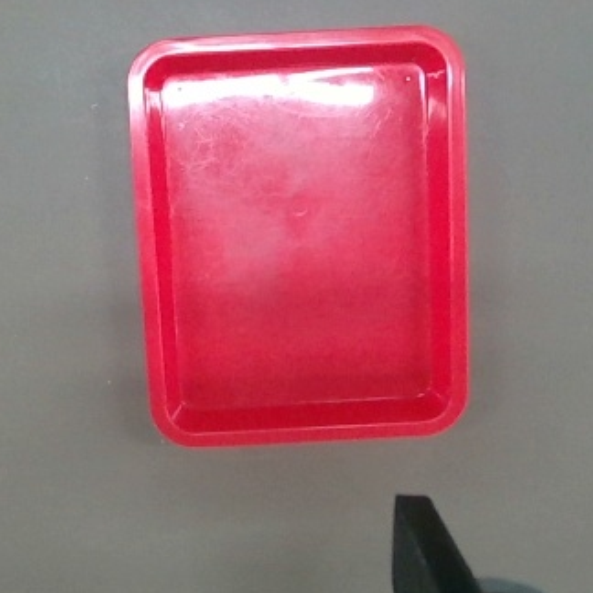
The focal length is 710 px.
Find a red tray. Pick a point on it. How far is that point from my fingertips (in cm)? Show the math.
Where the fingertips would meet: at (192, 509), depth: about 16.4 cm
Red tray: at (301, 156), depth: about 59.0 cm
Forward = object depth - fingertip depth = 59.0 - 16.4 = 42.6 cm
Right of the fingertips: about 6.3 cm
Down from the fingertips: about -13.9 cm
Total distance = sqrt(forward^2 + right^2 + down^2) = sqrt(42.6^2 + 6.3^2 + (-13.9)^2) = 45.3 cm
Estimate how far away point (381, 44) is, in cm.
55.7
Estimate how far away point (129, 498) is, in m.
0.632
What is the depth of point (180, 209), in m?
0.596
